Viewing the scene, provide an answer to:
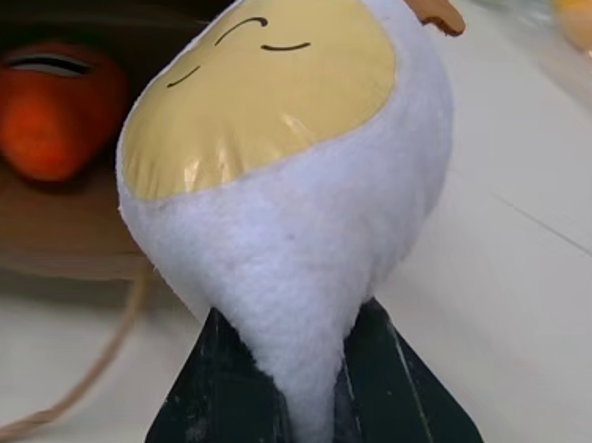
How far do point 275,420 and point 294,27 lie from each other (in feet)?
0.217

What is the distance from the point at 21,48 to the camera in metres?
0.251

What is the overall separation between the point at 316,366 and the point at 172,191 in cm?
3.1

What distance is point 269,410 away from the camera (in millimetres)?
64

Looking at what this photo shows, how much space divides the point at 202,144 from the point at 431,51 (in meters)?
0.052

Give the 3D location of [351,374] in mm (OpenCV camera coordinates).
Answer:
(6, 17, 69)

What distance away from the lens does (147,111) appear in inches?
3.97

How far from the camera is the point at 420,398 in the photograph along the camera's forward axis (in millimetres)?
67

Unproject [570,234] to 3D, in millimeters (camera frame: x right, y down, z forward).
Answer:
(130, 6, 312)

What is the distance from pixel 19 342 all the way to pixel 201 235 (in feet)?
0.606

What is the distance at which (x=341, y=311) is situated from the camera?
7.6 centimetres

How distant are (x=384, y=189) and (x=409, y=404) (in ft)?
0.105

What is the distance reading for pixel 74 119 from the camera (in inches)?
9.50

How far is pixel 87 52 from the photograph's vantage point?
0.258 meters

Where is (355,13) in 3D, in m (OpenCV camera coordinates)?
(0.010, -0.035, 0.108)

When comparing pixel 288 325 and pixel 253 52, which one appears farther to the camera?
pixel 253 52

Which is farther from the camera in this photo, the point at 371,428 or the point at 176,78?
the point at 176,78

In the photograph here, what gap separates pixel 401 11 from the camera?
0.383 feet

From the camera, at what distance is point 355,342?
7.4 cm

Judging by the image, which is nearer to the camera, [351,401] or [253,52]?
[351,401]

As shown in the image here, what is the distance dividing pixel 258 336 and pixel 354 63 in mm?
48
